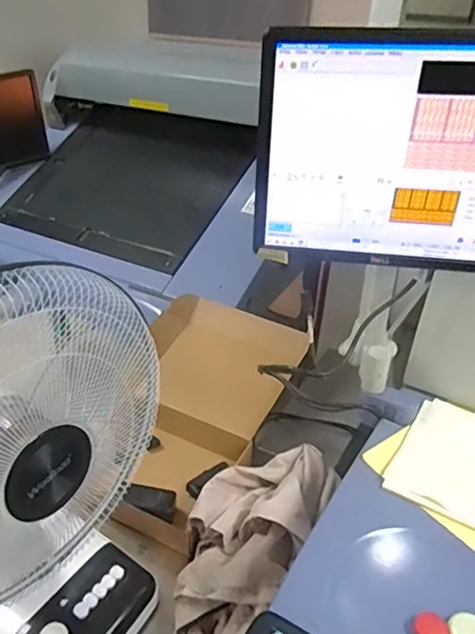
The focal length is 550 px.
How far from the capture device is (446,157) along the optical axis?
0.737 m

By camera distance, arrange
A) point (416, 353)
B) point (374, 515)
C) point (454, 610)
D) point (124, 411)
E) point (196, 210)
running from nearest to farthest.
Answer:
point (454, 610) → point (374, 515) → point (124, 411) → point (416, 353) → point (196, 210)

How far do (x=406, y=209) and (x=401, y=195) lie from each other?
0.021 meters

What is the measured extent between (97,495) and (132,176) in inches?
50.72

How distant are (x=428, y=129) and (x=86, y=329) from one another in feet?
1.669

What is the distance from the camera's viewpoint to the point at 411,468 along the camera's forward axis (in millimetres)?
862

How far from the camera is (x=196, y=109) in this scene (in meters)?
1.829

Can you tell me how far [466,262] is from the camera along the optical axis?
808 mm

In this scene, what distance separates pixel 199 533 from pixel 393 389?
1.414 feet

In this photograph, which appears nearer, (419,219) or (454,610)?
(454,610)

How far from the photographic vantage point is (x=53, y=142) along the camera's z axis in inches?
78.58

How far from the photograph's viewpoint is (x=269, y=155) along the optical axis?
76.5cm

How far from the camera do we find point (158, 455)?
1196mm

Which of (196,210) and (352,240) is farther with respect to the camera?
(196,210)

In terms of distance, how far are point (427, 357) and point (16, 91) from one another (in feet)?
5.210

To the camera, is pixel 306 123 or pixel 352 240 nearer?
pixel 306 123

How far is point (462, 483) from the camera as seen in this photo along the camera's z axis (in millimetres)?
849

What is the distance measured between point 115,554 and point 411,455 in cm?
53.1

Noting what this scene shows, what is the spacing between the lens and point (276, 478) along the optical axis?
1.036 meters

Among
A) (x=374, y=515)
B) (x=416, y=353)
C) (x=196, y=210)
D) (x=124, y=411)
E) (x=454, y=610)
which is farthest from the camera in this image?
(x=196, y=210)

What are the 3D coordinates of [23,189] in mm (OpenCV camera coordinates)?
(-756, -444, 1895)

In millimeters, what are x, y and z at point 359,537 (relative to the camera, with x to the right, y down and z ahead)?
(162, 300, 753)

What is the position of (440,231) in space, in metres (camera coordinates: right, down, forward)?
(0.276, -0.117, 0.787)
